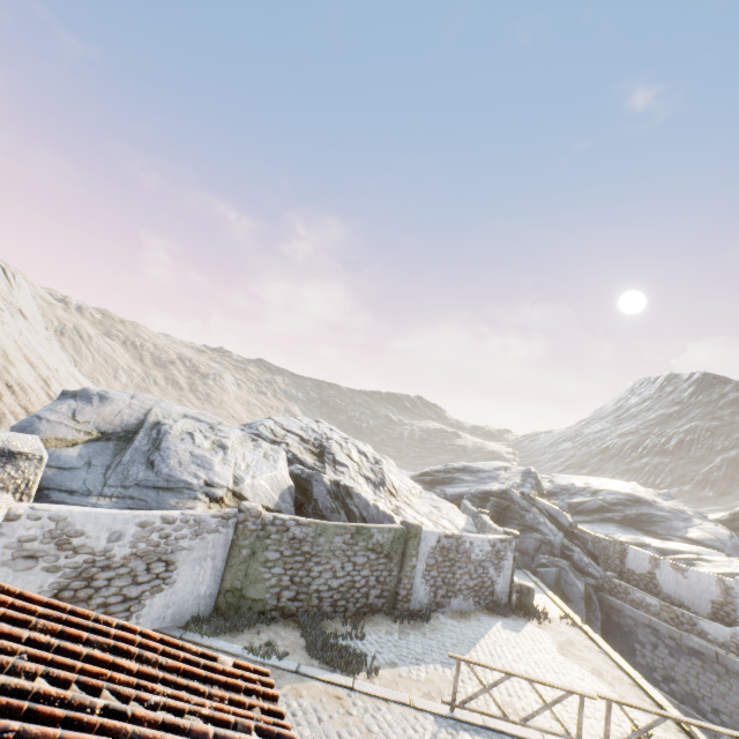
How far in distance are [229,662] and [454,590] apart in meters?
13.4

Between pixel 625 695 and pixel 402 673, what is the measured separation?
724 centimetres

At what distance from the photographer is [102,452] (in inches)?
486

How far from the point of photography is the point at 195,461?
12922mm

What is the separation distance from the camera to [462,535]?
15461mm

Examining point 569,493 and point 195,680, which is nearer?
point 195,680

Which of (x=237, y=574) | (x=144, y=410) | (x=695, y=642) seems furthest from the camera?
(x=695, y=642)

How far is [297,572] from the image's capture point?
1189 cm

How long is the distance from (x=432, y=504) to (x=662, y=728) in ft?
52.6

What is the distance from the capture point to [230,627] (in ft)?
34.0

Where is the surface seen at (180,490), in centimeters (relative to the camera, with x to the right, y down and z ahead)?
(-590, 377, 1154)

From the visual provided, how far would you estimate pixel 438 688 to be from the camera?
31.9 feet

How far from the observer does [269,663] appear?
30.3 feet

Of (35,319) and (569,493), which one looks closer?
(569,493)

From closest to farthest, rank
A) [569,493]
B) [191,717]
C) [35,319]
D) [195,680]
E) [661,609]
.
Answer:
[191,717] → [195,680] → [661,609] → [569,493] → [35,319]

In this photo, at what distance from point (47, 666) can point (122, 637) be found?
0.75 metres

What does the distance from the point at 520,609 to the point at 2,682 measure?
18537mm

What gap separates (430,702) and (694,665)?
1712 centimetres

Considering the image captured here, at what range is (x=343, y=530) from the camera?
12797 mm

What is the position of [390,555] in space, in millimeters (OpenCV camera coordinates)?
(788, 6880, 13633)

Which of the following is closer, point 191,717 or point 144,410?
point 191,717

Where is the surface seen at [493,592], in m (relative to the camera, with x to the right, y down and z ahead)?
(5.40, 9.71, 16.06)

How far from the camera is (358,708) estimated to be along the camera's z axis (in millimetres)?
8406
